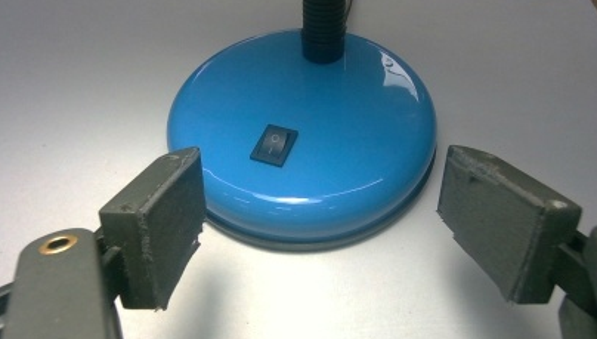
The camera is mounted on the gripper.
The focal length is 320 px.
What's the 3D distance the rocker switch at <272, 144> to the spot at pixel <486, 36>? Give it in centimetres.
19.6

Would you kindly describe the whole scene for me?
A shiny blue, round base rests on a plain, light grey surface, with a black ribbed stem rising from its back and out of the frame. A small black rocker switch is set into its top. Two dark, worn-looking gripper fingers reach in from the left and right.

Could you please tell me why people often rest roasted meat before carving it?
Resting helps the meat keep more of its juices when it is cut.

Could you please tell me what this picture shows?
A round, glossy blue base with a black switch and a black ribbed stem sits on a pale surface, with dark gripper fingers on either side in the foreground.

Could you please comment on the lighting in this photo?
The lighting is uneven, with bright reflections on the glossy surface and darker areas toward the edges.

